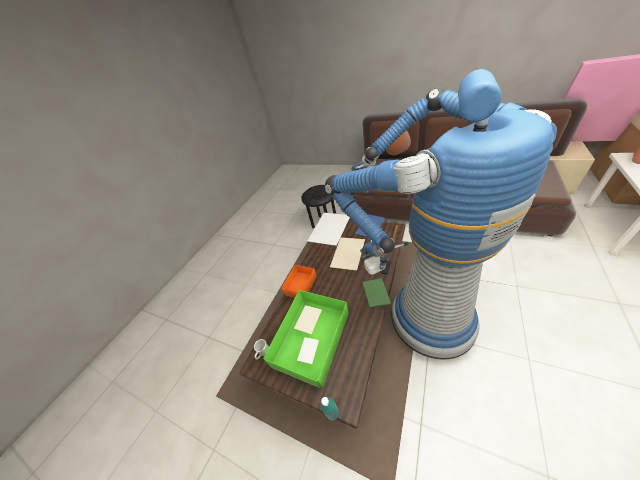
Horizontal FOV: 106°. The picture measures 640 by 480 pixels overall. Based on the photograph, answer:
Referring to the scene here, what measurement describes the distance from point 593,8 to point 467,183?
288.7cm

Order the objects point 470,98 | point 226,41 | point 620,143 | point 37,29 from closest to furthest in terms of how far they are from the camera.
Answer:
point 470,98
point 37,29
point 620,143
point 226,41

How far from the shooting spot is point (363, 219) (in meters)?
1.218

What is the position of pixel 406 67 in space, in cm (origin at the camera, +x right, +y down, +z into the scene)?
(102.8, -205.1, 285.3)

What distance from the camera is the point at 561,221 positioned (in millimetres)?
2097

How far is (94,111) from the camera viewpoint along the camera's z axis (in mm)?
2026

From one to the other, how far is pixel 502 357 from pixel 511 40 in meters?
2.964

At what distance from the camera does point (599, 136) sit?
2.470 metres

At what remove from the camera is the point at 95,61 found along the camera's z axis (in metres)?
1.990

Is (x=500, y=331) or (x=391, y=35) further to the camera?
(x=391, y=35)

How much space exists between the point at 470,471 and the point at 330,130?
3.899m

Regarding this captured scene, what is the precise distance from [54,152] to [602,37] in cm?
475.2

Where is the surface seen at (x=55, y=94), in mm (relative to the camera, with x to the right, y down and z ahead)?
(-1996, -1098, 1811)

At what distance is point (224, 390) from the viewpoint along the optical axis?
1.822 meters

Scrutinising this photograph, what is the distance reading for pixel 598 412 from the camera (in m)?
1.352

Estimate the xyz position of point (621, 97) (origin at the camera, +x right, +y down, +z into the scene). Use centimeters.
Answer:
(271.2, -128.2, 215.9)

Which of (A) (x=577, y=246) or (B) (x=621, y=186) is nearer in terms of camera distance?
(A) (x=577, y=246)

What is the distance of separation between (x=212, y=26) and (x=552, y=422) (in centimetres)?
471.6

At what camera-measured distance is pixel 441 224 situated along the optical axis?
98.4 centimetres

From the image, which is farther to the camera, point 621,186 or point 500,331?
point 621,186

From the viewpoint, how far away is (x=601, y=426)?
1311 millimetres

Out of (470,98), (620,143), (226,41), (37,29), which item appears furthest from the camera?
(226,41)

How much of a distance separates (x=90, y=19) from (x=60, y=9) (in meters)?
0.182
